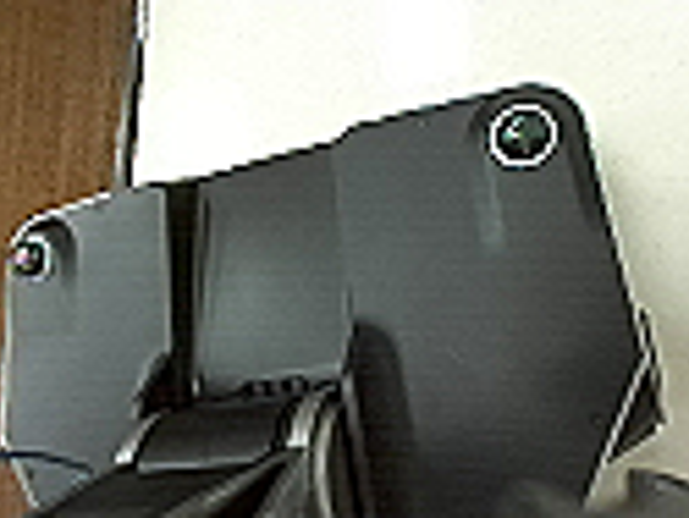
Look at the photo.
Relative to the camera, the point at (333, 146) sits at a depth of 18.3 inches.
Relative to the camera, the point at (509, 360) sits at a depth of 15.1 inches.
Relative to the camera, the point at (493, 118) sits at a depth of 16.1 inches.
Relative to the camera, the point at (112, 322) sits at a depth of 21.4 inches.
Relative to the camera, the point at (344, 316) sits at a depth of 18.4 inches.
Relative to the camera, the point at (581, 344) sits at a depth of 14.5 inches.
